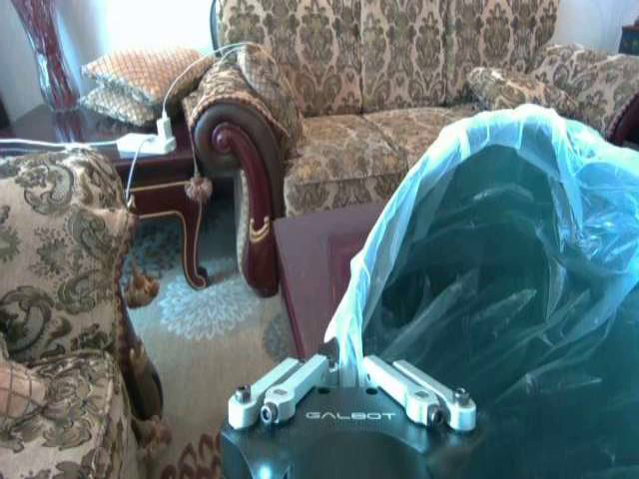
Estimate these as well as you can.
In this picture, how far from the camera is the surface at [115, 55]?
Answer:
145.6 cm from the camera.
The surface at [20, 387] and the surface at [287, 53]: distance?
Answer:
Around 148.2 cm, point to point.
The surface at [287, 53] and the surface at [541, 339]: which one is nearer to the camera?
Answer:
Looks like the surface at [541, 339].
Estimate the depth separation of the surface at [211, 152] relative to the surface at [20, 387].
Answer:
by 65.9 cm
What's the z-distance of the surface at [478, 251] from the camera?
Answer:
Approximately 27.8 cm.
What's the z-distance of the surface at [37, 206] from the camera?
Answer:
Approximately 64.9 cm.
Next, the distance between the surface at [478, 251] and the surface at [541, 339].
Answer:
roughly 7.3 cm
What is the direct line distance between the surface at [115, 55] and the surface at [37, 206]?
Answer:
That's roughly 105.6 cm.
